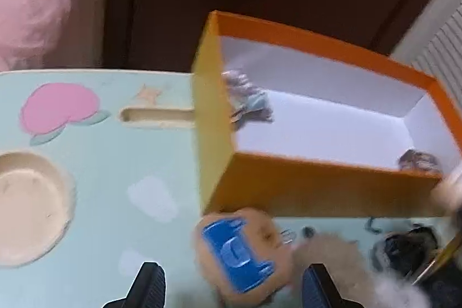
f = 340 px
The true width of the brown plush toy at pixel (243, 256) is 0.046 meters.
Comparing the orange box at pixel (348, 110) with the brown plush toy at pixel (243, 256), the object at greater depth is the orange box.
